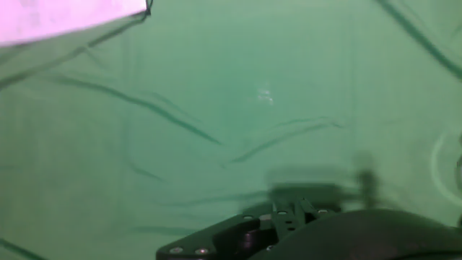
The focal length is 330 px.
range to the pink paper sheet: 53.3 cm
